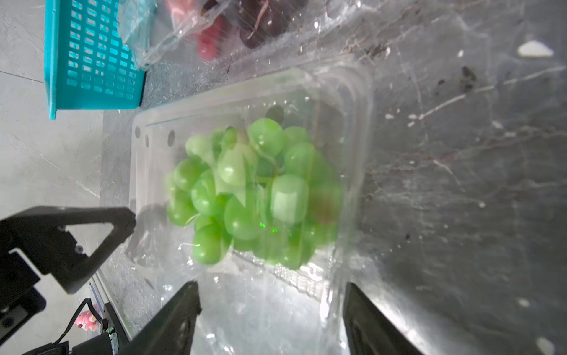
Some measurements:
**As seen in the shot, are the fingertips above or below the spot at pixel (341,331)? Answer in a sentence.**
In the shot, the fingertips are above the spot at pixel (341,331).

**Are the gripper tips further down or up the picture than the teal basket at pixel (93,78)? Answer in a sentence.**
The gripper tips are further down in the picture.

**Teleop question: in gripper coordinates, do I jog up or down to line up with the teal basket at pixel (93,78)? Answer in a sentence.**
Shift up.

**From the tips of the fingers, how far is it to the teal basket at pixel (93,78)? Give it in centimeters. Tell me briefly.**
35.1 cm away.

